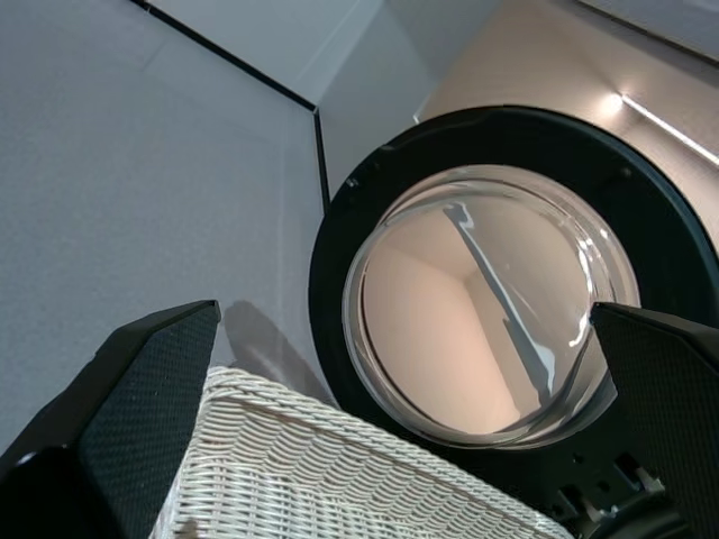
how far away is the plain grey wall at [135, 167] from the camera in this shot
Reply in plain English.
The z-distance from the camera to the plain grey wall at [135, 167] is 943 mm.
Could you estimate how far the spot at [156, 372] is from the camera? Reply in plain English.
The distance from the camera to the spot at [156, 372] is 81 mm.
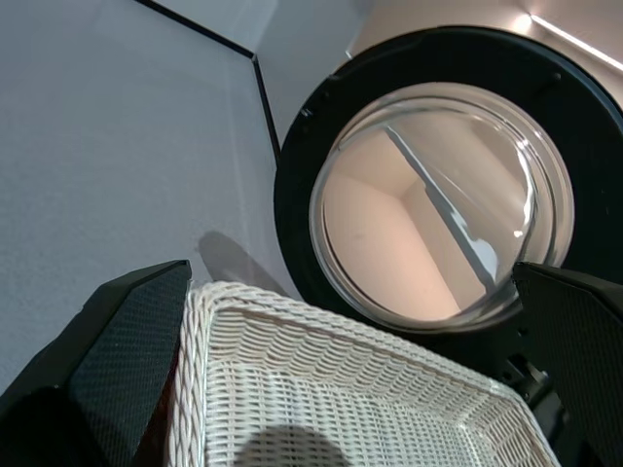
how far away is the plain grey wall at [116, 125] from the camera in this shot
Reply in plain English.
The z-distance from the camera to the plain grey wall at [116, 125] is 926 mm.
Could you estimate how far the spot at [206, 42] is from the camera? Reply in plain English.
The distance from the camera to the spot at [206, 42] is 1598 mm.
